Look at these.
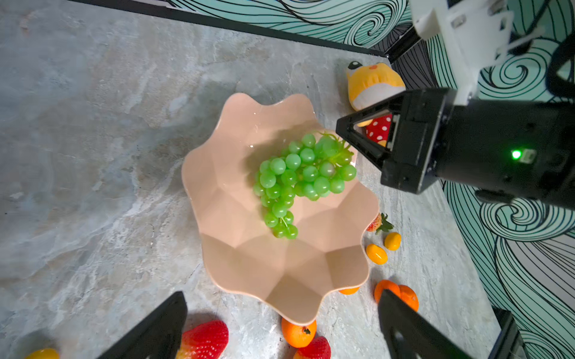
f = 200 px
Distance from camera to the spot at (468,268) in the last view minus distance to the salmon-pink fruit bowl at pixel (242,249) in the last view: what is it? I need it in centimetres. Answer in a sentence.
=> The front-to-back separation from the salmon-pink fruit bowl at pixel (242,249) in the last view back to the spot at (468,268) in the last view is 25.0 cm.
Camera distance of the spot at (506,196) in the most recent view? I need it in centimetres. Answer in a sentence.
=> The spot at (506,196) in the most recent view sits 12.9 cm from the camera.
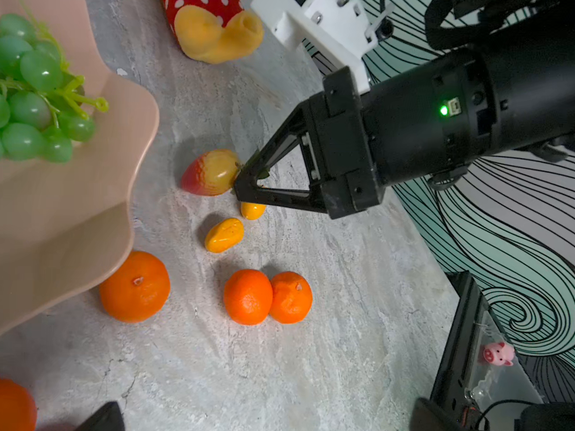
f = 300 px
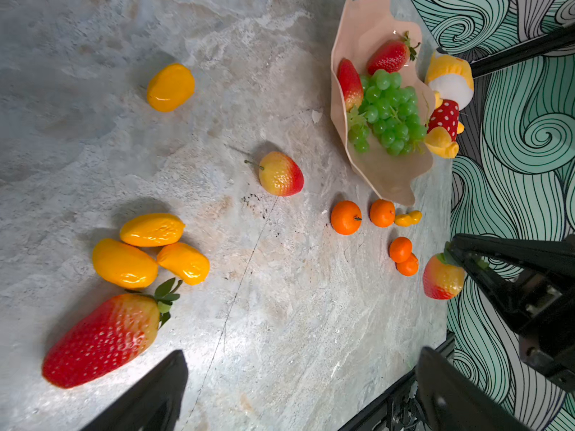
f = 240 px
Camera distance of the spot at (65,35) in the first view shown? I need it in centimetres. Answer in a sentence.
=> In camera coordinates, the spot at (65,35) in the first view shown has a depth of 22.6 cm.
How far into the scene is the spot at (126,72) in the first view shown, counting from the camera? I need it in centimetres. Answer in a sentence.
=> Along the camera's viewing axis, the spot at (126,72) in the first view shown is 24.5 cm out.
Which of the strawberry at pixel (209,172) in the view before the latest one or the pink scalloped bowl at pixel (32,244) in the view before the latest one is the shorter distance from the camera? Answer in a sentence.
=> Between the strawberry at pixel (209,172) in the view before the latest one and the pink scalloped bowl at pixel (32,244) in the view before the latest one, the one more in the foreground is the pink scalloped bowl.
